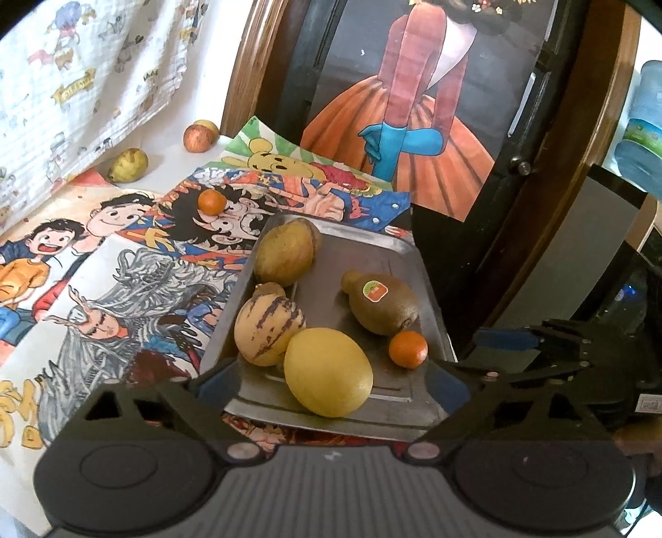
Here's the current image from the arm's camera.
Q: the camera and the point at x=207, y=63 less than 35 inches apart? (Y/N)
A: Y
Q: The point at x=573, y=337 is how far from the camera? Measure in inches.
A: Depth: 6.9 inches.
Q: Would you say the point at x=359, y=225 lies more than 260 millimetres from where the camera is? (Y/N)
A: Y
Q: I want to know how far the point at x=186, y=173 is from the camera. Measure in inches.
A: The camera is 18.0 inches from the point at x=186, y=173.
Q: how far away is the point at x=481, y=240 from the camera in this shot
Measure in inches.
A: Depth: 39.4 inches.
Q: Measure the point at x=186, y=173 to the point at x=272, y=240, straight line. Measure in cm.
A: Estimated: 30.5 centimetres.
